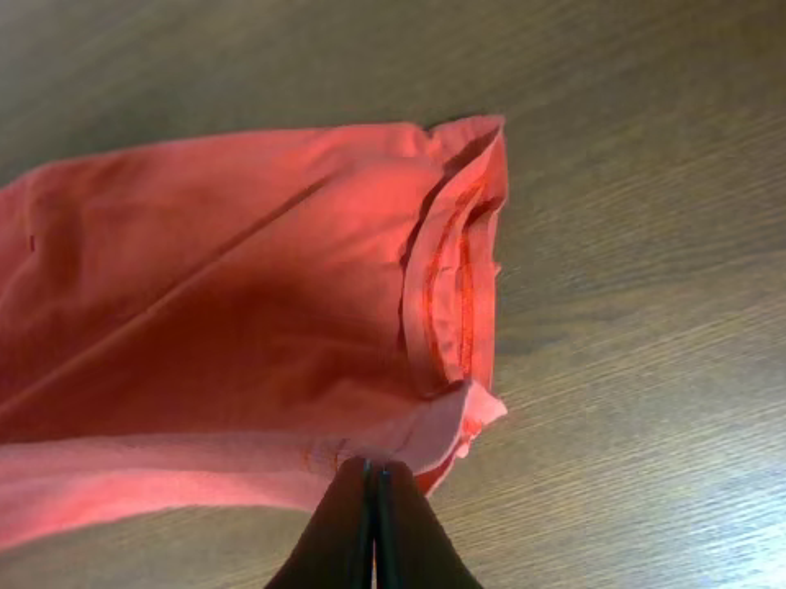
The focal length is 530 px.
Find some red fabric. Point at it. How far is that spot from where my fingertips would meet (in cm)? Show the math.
Where the fingertips would meet: at (370, 487), depth ~ 9.5 cm
Red fabric: at (189, 321), depth ~ 34.0 cm
Ahead = object depth - fingertip depth = 34.0 - 9.5 = 24.5 cm
Right of the fingertips ~ -11.7 cm
Down from the fingertips ~ -1.6 cm
Straight-line distance = sqrt(ahead**2 + right**2 + down**2) = sqrt(24.5**2 + (-11.7)**2 + (-1.6)**2) = 27.2 cm
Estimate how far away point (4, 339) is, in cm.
36.3
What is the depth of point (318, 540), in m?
0.064
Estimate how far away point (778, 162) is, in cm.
28.9
